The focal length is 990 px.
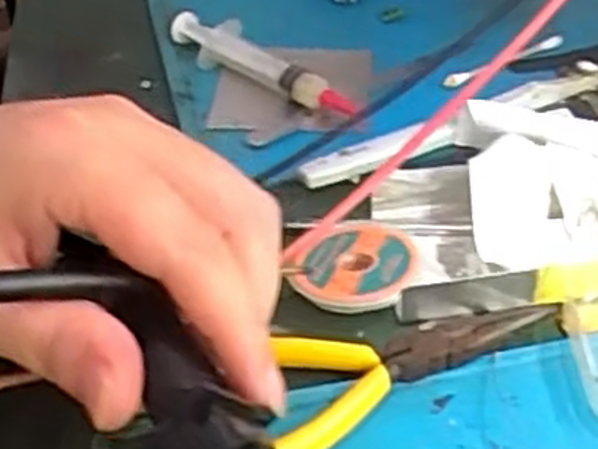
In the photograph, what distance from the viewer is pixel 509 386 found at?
0.30 metres

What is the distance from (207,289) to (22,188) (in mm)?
52

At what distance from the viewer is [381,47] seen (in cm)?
50.1

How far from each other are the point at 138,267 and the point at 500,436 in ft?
0.37

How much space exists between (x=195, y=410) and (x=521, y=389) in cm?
10.7

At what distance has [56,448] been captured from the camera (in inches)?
11.62

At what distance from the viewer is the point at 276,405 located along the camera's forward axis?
0.865 ft

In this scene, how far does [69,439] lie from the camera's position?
11.69 inches

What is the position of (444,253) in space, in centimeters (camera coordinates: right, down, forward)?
(5.2, 1.0, 35.3)

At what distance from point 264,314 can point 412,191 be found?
0.392ft

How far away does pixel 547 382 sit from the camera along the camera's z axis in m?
0.30

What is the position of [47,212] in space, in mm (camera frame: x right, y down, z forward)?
(-62, -4, 263)

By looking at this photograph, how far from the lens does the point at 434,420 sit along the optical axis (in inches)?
11.54

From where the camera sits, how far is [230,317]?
0.856 feet

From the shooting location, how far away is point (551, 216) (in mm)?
356

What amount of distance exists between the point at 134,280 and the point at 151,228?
16 millimetres

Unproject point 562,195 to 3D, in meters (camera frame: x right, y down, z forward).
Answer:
(0.096, -0.010, 0.354)
